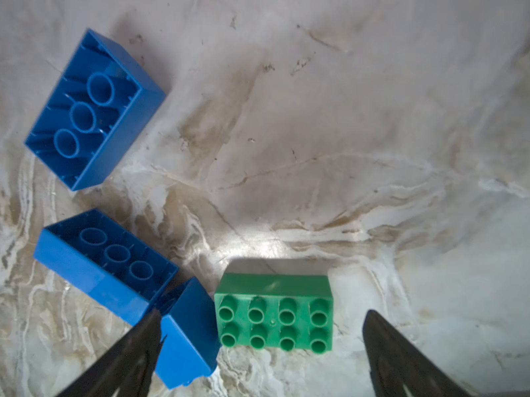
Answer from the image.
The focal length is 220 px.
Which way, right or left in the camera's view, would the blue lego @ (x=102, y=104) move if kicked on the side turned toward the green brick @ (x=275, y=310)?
Left.
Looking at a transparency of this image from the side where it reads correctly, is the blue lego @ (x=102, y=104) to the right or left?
Left.
